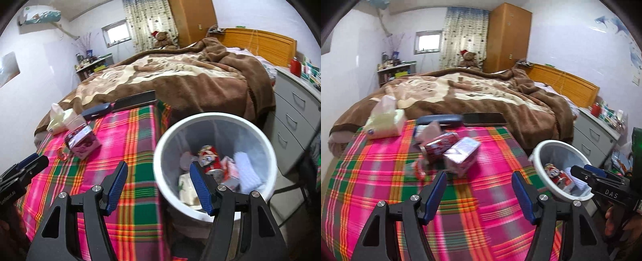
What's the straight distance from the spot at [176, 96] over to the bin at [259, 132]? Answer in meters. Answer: about 0.43m
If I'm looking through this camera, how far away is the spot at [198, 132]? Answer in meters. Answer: about 0.30m
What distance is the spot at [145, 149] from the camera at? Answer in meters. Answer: about 0.25m
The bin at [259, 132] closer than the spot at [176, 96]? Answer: yes
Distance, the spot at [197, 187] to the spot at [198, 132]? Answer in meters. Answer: about 0.23m
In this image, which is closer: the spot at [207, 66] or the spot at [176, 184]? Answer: the spot at [176, 184]
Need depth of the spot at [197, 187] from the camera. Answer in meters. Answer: about 0.09m
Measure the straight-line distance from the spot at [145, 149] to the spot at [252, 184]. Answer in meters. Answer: about 0.23m
